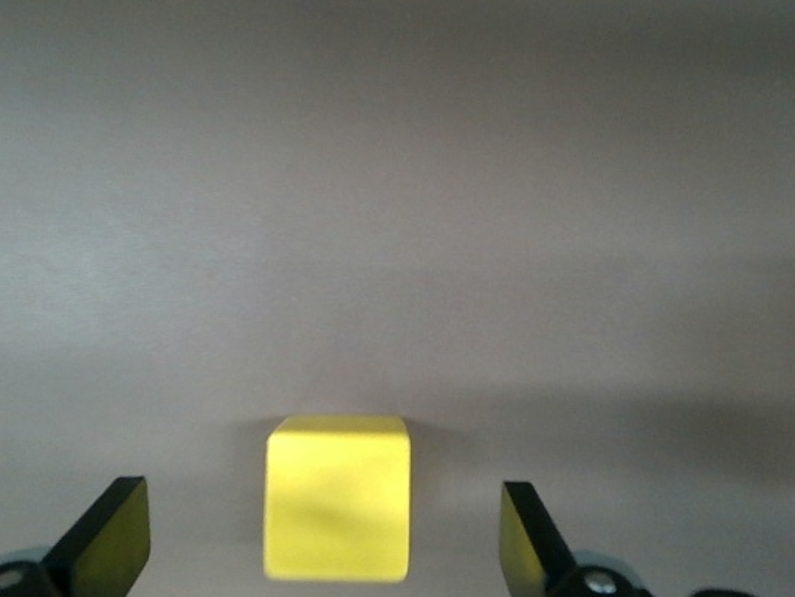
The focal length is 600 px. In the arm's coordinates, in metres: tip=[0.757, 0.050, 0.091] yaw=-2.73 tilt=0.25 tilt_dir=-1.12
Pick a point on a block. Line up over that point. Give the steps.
Block: pixel (337, 524)
Where the gripper would land: (337, 470)
Offset right in the picture: about -0.001 m
Offset up in the picture: about -0.017 m
Picture right, in the arm's axes = (cos(yaw), sin(yaw)) = (cos(-2.73), sin(-2.73)) = (-0.916, -0.400)
Picture up, in the arm's axes = (-sin(yaw), cos(yaw)) = (0.400, -0.916)
Move = offset right * picture right + offset up * picture up = -0.001 * (-0.916, -0.400) + (-0.017) * (0.400, -0.916) = (-0.006, 0.016) m
Target = tip + move = (0.757, 0.050) + (-0.006, 0.016) = (0.751, 0.066) m
Length of the move = sqrt((-0.006)^2 + 0.016^2) = 0.017 m
Lined up to begin with (within 0.02 m)? 0.017 < 0.02, so yes
